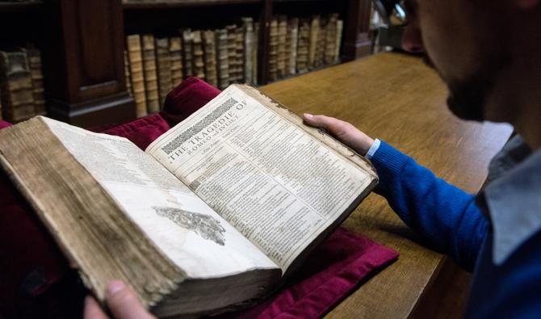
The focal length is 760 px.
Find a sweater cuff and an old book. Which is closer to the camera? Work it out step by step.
Sweater cuff: pixel (388, 164), depth: about 133.4 cm
Old book: pixel (136, 73), depth: about 248.0 cm
Compare the depths: 133.4 < 248.0
Closer to the camera: sweater cuff
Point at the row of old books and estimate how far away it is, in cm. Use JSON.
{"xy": [226, 56], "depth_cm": 282.5}
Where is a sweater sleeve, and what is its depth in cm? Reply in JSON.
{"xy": [431, 206], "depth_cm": 129.4}
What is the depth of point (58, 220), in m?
1.004
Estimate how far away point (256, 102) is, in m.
1.344
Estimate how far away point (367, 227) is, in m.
1.338
